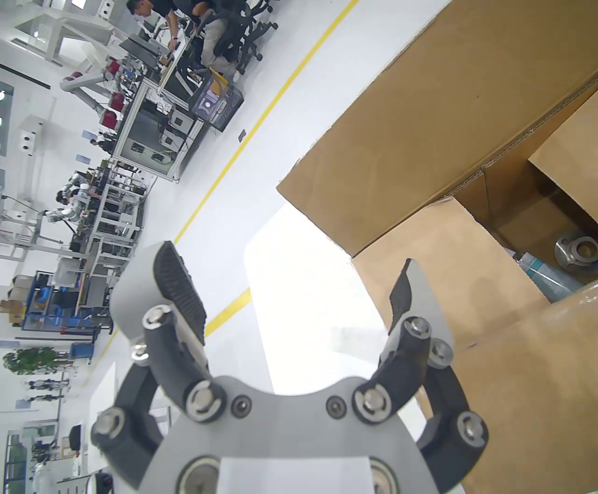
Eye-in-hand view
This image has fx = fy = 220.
Quick check: how far is the spot at (258, 241) from the spot at (330, 200), in m? Format: JSON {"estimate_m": 0.46}
Depth to the spot at (231, 61), please. Measure in m. Format: JSON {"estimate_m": 2.55}
The spot at (133, 144) from the spot at (420, 424), distance, in m? Format: JSON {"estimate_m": 3.87}
Which of these is closer to the viewer: the spot at (133, 144) or the spot at (258, 241)? Format: JSON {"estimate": "spot at (258, 241)"}
Tell me the distance from the viewpoint to the spot at (295, 117). Measure in m. Format: JSON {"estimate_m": 1.71}
